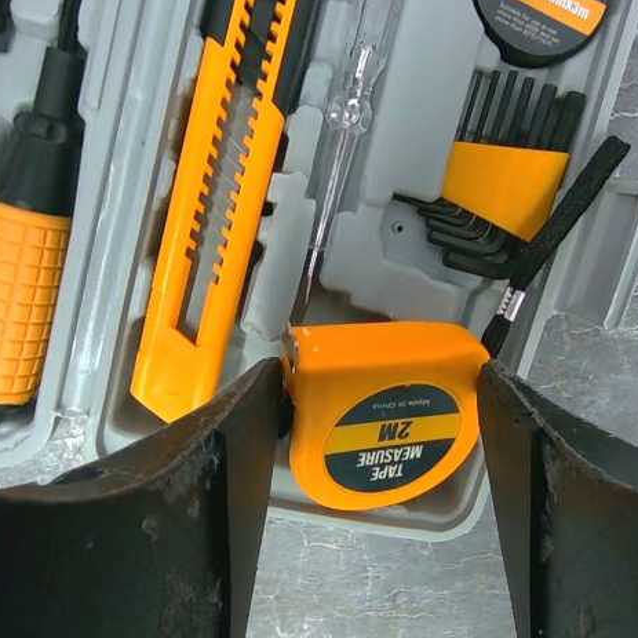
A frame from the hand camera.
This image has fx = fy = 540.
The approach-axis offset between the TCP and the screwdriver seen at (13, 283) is 0.4 inches.
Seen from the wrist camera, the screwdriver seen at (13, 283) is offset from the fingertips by 3.6 inches left.
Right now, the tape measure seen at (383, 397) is 0.5 inches from the gripper tips.
